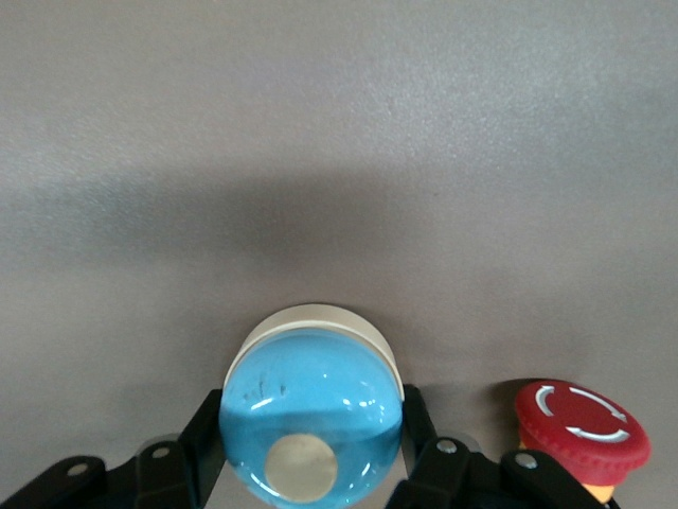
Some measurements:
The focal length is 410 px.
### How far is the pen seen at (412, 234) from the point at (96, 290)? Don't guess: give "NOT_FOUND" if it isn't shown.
NOT_FOUND

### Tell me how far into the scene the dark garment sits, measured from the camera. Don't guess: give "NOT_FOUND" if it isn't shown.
NOT_FOUND

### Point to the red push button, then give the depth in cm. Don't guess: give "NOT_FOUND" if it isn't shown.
(582, 427), 12.6 cm

